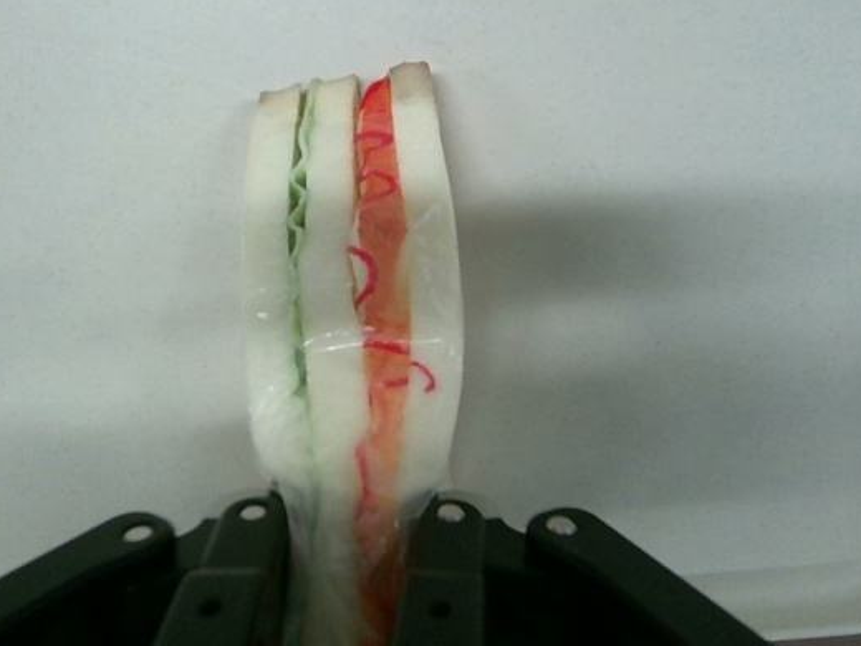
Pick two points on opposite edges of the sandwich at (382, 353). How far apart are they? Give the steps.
True span ≈ 4.5 cm
Endpoints: (248, 359), (463, 351)
Apparent span = √((463 − 248)² + (359 − 351)²) = 215 px
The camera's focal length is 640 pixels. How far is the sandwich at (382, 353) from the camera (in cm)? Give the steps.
Depth = focal length × true span ÷ apparent span = 640 × 4.5 ÷ 215 = 13.4 cm
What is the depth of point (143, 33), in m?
0.179
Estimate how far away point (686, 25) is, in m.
0.176
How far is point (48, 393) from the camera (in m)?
0.203
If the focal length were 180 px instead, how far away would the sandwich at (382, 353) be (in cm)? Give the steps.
Depth = focal length × true span ÷ apparent span = 180 × 4.5 ÷ 215 = 3.8 cm
